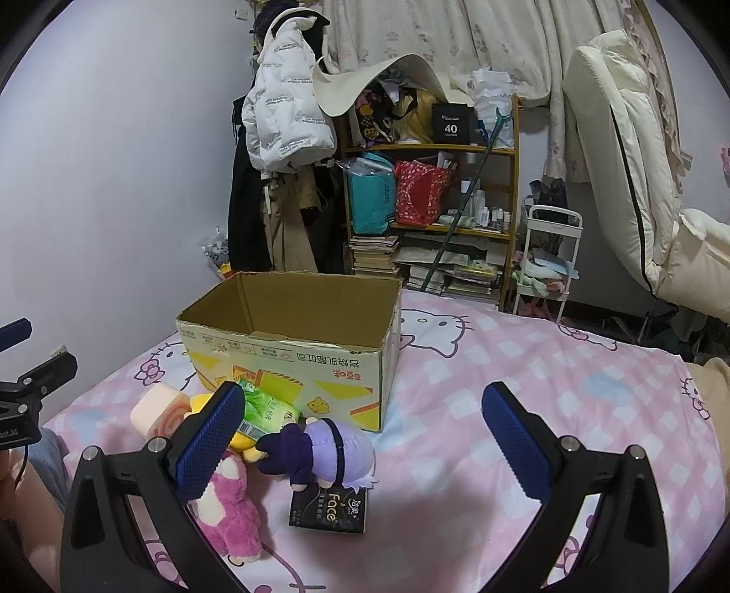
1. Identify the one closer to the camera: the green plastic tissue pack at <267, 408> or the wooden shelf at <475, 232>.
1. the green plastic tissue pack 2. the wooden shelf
1.
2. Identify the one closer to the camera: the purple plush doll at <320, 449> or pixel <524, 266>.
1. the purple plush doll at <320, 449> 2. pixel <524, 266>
1.
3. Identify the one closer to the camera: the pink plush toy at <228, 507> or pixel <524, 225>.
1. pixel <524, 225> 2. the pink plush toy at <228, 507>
2.
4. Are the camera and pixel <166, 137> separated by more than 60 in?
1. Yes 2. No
2.
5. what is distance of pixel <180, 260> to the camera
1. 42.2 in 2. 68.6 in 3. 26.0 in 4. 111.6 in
1.
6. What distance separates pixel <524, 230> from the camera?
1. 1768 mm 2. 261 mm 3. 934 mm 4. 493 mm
3.
